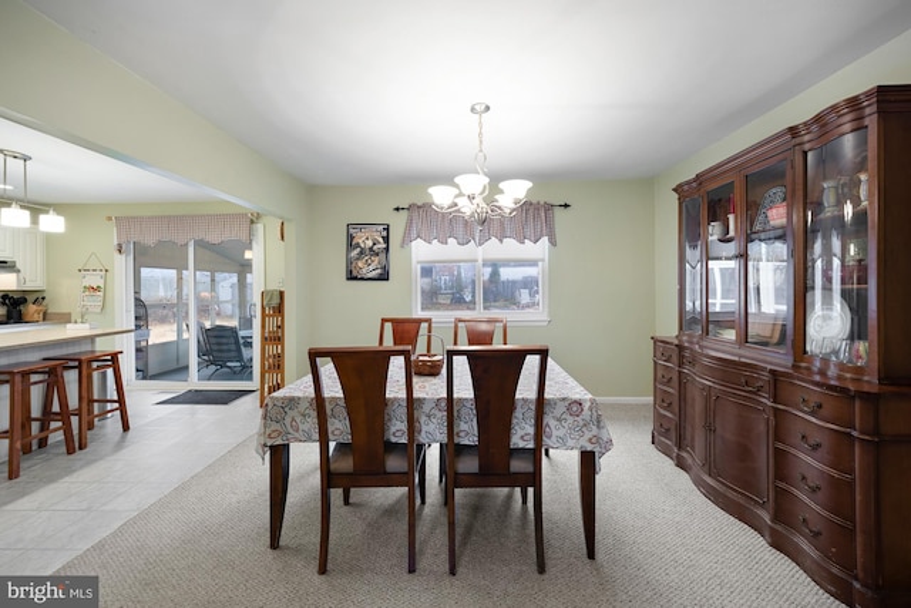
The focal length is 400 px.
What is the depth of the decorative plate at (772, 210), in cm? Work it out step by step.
Endpoints: (772, 187), (772, 228)
Physical size ~ 23.0 cm
Size in pixels = 228 - 187 = 41 px
Distance = focal length * physical size / size in pixels = 400 * 23.0 / 41 = 224.4 cm
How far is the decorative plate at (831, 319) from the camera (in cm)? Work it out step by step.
Endpoints: (828, 290), (828, 354)
Physical size ~ 30.0 cm
Size in pixels = 354 - 290 = 64 px
Distance = focal length * physical size / size in pixels = 400 * 30.0 / 64 = 187.5 cm
